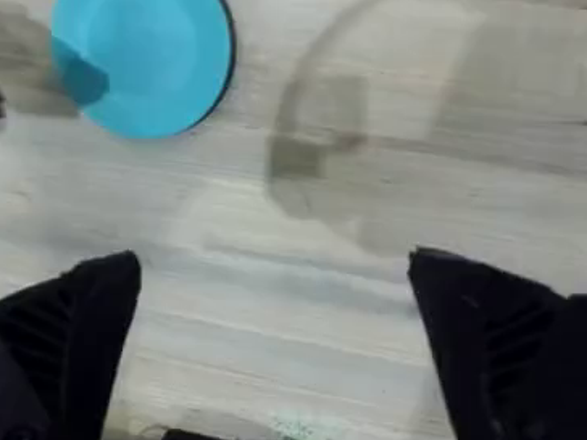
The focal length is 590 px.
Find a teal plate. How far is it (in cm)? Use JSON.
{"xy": [144, 50], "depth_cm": 36.3}
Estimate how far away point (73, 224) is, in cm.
41.6
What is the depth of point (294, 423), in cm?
43.6
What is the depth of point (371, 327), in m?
0.40
